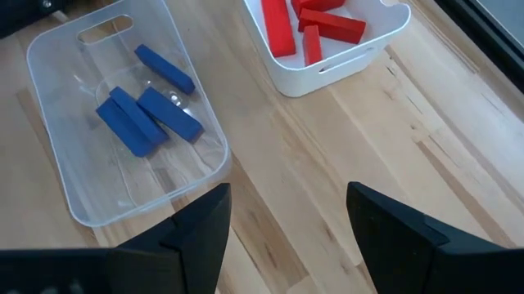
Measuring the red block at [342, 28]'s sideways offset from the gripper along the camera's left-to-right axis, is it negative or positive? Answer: Positive.
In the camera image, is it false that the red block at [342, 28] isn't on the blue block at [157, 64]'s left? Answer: No.
